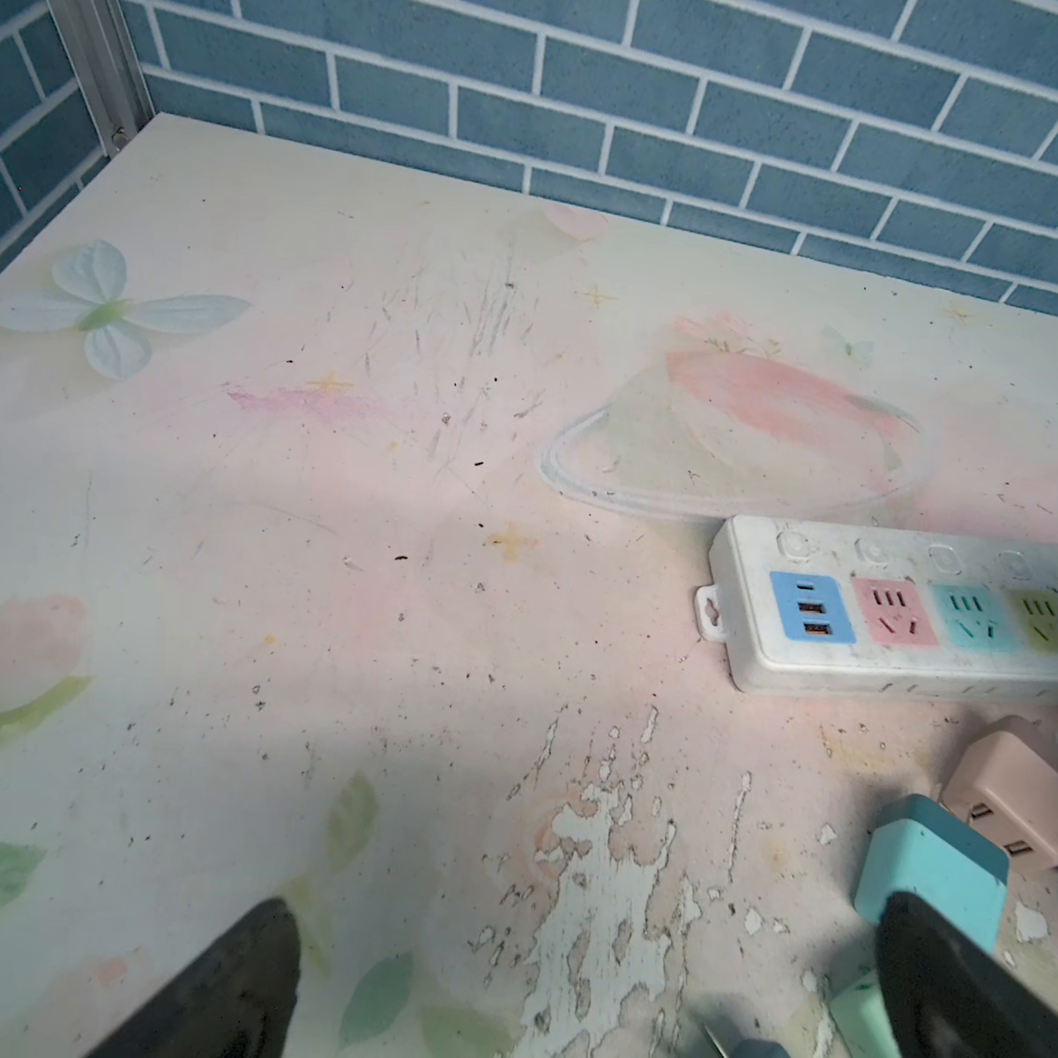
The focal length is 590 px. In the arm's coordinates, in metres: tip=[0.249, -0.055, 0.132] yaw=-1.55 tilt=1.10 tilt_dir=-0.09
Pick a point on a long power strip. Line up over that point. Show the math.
Long power strip: pixel (837, 607)
Where the gripper would land: (503, 964)
Gap right in the image ≈ 0.142 m
Gap up in the image ≈ 0.129 m
Image right, in the arm's axes = (cos(yaw), sin(yaw)) = (cos(-1.55), sin(-1.55)) = (0.021, -1.000)
Image up, in the arm's axes = (-sin(yaw), cos(yaw)) = (1.000, 0.021)
Move = gap right × image right + gap up × image up = 0.142 × (0.021, -1.000) + 0.129 × (1.000, 0.021) = (0.132, -0.139) m
New position = tip + move = (0.249, -0.055) + (0.132, -0.139) = (0.381, -0.194) m
Length of the move = √(0.132² + (-0.139)²) = 0.192 m
Lined up to begin with (within 0.02 m)? 0.192 ≥ 0.02, so no
